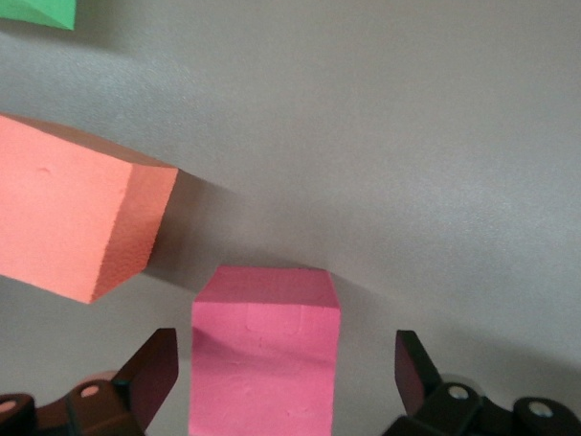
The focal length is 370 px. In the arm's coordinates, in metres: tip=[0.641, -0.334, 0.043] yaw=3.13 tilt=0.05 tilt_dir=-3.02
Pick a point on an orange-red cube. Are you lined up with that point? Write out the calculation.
Orange-red cube: at (67, 217)
Spot straight below the gripper: (286, 350)
Offset right in the picture ~ -0.085 m
Offset up in the picture ~ 0.063 m
Picture right, in the arm's axes = (cos(yaw), sin(yaw)) = (cos(3.13), sin(3.13)) = (-1.000, 0.012)
Picture up, in the arm's axes = (-sin(yaw), cos(yaw)) = (-0.012, -1.000)
Move = offset right * picture right + offset up * picture up = -0.085 * (-1.000, 0.012) + 0.063 * (-0.012, -1.000) = (0.084, -0.064) m
New position = tip + move = (0.641, -0.334) + (0.084, -0.064) = (0.725, -0.398) m
Distance to move = sqrt(0.084**2 + (-0.064)**2) = 0.106 m
Lined up (within 0.02 m)? 0.106 >= 0.02, so no
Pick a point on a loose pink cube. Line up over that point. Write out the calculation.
Loose pink cube: at (269, 307)
Spot straight below the gripper: (286, 350)
Offset right in the picture ~ -0.006 m
Offset up in the picture ~ 0.024 m
Picture right, in the arm's axes = (cos(yaw), sin(yaw)) = (cos(3.13), sin(3.13)) = (-1.000, 0.012)
Picture up, in the arm's axes = (-sin(yaw), cos(yaw)) = (-0.012, -1.000)
Move = offset right * picture right + offset up * picture up = -0.006 * (-1.000, 0.012) + 0.024 * (-0.012, -1.000) = (0.006, -0.024) m
New position = tip + move = (0.641, -0.334) + (0.006, -0.024) = (0.647, -0.358) m
Distance to move = sqrt(0.006**2 + (-0.024)**2) = 0.025 m
Lined up before the move (within 0.02 m)? 0.025 >= 0.02, so no
